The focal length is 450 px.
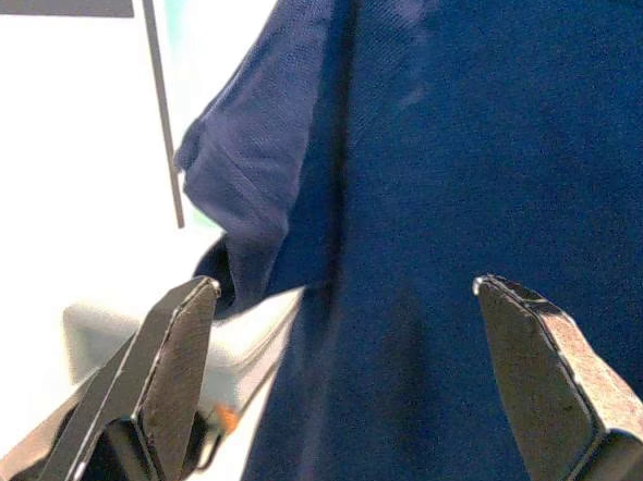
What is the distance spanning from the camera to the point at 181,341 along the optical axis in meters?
0.085

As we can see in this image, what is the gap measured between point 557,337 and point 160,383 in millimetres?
71

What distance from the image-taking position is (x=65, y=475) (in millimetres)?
61

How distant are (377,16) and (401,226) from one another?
0.221 ft

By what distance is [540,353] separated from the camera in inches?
3.24

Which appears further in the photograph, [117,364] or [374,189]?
[374,189]

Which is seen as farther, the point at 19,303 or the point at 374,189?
the point at 19,303

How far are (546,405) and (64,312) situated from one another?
1.051 m

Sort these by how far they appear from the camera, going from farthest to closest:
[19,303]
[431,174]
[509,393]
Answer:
[19,303]
[431,174]
[509,393]

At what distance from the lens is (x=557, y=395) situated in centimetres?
7.6

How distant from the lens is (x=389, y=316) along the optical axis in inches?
6.13

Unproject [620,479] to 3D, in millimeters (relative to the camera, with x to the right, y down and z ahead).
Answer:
(45, 36, 67)

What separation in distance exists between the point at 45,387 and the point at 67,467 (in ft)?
3.462

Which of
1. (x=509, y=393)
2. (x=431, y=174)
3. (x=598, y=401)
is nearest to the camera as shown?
(x=598, y=401)

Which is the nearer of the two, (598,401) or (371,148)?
(598,401)

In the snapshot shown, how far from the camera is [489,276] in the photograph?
0.108 meters

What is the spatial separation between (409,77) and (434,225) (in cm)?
4.9

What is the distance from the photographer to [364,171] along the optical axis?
0.498ft

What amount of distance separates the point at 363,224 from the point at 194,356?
83mm

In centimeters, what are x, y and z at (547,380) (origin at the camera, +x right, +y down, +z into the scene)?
(4.0, 2.5, 7.9)

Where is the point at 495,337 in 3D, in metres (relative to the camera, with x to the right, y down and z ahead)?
(0.040, 0.022, 0.102)

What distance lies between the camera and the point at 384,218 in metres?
0.152

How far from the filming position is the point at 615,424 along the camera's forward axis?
6.6cm
